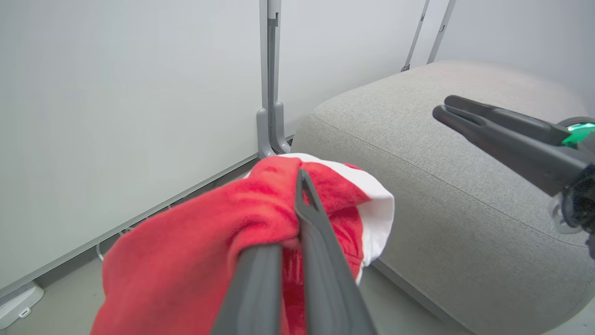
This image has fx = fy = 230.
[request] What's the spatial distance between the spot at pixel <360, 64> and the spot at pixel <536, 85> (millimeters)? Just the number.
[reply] 627
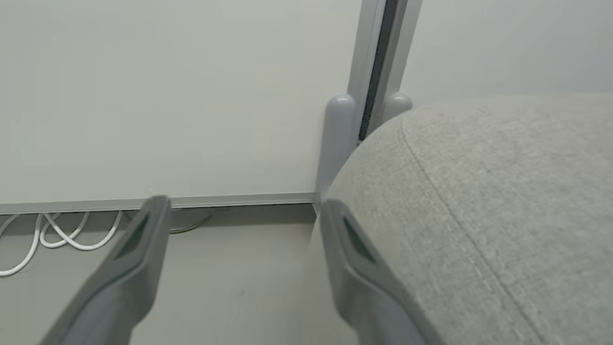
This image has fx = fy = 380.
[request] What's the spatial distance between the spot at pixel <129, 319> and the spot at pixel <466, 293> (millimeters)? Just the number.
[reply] 122
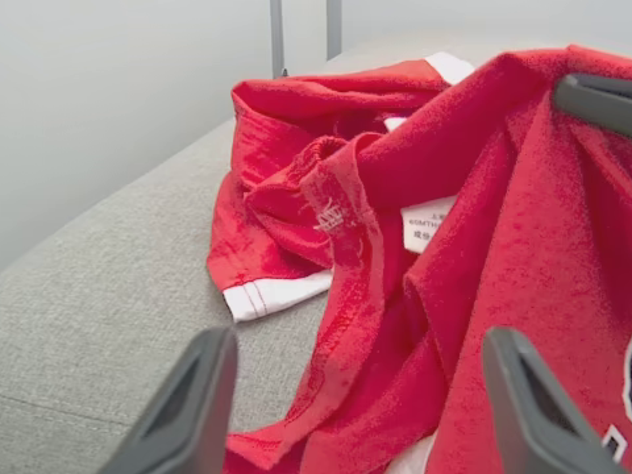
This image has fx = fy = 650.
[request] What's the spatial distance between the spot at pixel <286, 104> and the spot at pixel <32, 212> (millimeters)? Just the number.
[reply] 526
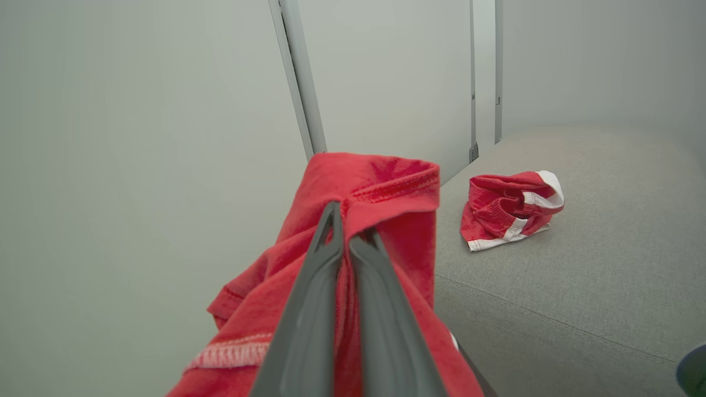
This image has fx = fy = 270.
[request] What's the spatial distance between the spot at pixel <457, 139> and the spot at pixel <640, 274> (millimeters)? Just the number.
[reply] 1109
